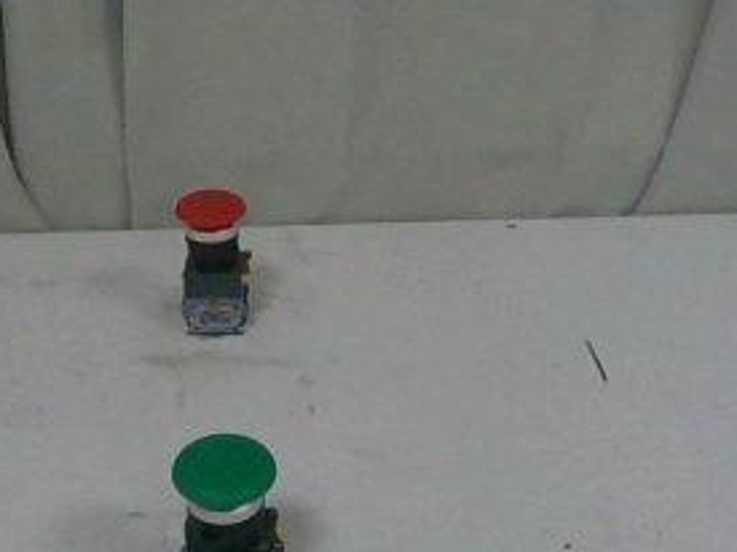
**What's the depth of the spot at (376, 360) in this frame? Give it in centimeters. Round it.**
roughly 58 cm

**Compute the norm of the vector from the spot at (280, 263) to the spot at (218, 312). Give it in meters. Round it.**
roughly 0.09 m

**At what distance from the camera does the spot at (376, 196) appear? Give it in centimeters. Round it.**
roughly 70 cm

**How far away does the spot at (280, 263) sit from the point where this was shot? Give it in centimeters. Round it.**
roughly 67 cm

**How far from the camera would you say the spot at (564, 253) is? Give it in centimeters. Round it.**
roughly 69 cm

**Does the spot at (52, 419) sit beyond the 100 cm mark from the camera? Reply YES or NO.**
NO

